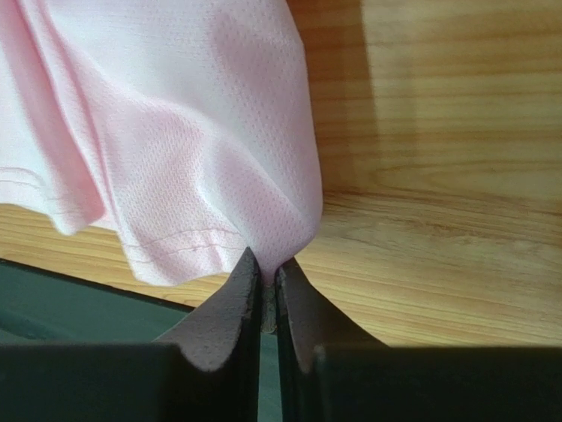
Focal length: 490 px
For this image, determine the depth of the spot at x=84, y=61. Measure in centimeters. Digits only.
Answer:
15.2
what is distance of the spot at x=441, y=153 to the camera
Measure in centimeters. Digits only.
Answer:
12.2
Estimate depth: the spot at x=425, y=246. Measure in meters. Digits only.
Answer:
0.141
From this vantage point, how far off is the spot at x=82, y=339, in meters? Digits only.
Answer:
0.277
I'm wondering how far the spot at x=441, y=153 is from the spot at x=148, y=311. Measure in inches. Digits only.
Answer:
6.3
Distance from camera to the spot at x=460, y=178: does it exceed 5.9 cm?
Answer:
yes
